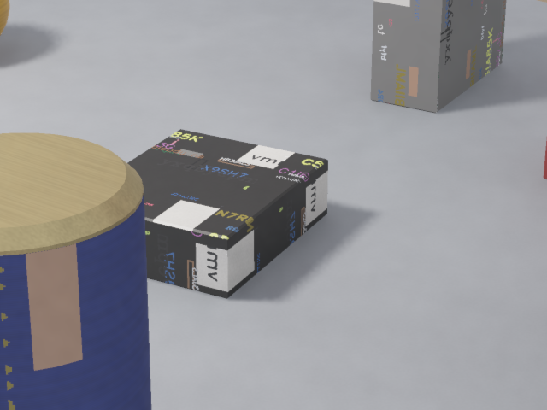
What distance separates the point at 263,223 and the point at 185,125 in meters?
0.158

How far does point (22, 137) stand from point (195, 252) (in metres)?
0.182

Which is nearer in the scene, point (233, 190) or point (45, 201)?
point (45, 201)

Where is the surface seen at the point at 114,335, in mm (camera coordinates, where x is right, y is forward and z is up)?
(-38, 361, -31)

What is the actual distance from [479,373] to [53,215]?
218 mm

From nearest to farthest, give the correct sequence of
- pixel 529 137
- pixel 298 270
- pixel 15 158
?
pixel 15 158 → pixel 298 270 → pixel 529 137

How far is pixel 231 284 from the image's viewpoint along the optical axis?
565 mm

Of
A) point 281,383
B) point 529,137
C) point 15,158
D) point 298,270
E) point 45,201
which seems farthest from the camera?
point 529,137

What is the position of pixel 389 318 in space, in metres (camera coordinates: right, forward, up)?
(0.043, 0.553, -0.042)

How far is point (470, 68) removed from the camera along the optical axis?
770 mm

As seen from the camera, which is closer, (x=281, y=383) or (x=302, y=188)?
(x=281, y=383)

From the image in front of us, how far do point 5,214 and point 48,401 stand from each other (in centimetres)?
4.6

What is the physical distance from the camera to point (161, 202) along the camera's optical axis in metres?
0.582

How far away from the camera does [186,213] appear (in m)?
0.573

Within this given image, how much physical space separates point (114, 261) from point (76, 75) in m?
0.449

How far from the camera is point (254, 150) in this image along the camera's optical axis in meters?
0.630

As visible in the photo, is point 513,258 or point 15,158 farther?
point 513,258

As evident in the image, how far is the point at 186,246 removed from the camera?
22.23 inches

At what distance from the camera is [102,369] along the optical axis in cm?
36.2

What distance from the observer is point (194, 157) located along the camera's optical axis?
0.623 m

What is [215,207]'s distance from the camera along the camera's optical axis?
1.898 feet

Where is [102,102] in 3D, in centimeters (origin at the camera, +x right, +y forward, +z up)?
(-8.6, 75.5, 5.2)

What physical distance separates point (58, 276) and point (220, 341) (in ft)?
0.649
